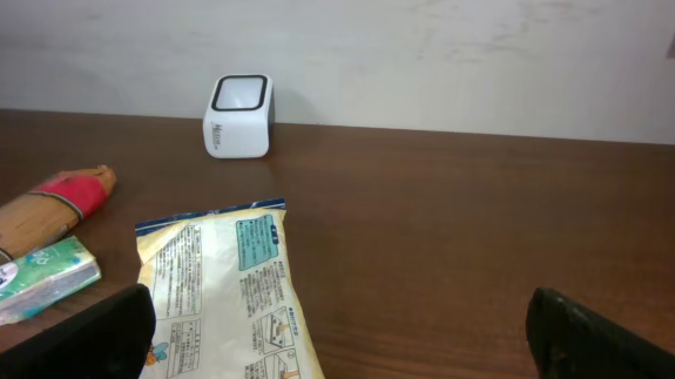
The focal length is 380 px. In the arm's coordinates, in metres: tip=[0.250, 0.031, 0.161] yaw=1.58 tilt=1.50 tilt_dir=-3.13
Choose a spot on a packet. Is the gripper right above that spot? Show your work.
Packet: at (19, 286)
Where the gripper would land: below the picture
Gap right in the picture ~ -0.250 m
Gap up in the picture ~ 0.141 m
Picture right, in the arm's axes = (cos(yaw), sin(yaw)) = (cos(1.58), sin(1.58)) = (-0.009, 1.000)
Picture up, in the arm's axes = (-sin(yaw), cos(yaw)) = (-1.000, -0.009)
Move = gap right * picture right + gap up * picture up = -0.250 * (-0.009, 1.000) + 0.141 * (-1.000, -0.009) = (-0.139, -0.251) m
Goal = tip + move = (0.250, 0.031) + (-0.139, -0.251) = (0.111, -0.220) m
Length of the move = sqrt((-0.139)**2 + (-0.251)**2) = 0.287 m
Lined up (within 0.02 m)? 0.287 >= 0.02, so no
